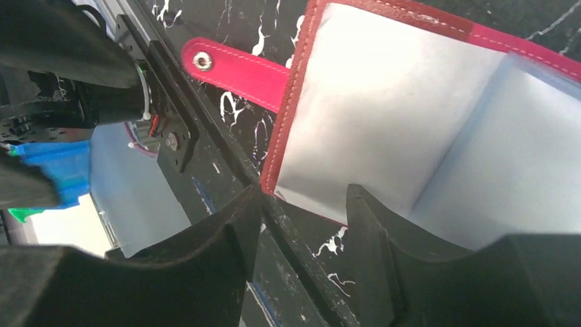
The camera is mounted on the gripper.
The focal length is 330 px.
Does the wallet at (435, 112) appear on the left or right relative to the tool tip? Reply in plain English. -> With respect to the fingers, the wallet at (435, 112) is located on the right.
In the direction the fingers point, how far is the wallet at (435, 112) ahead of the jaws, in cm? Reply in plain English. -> Looking down the gripper's axis, the fingertips are behind the wallet at (435, 112) by 1cm.
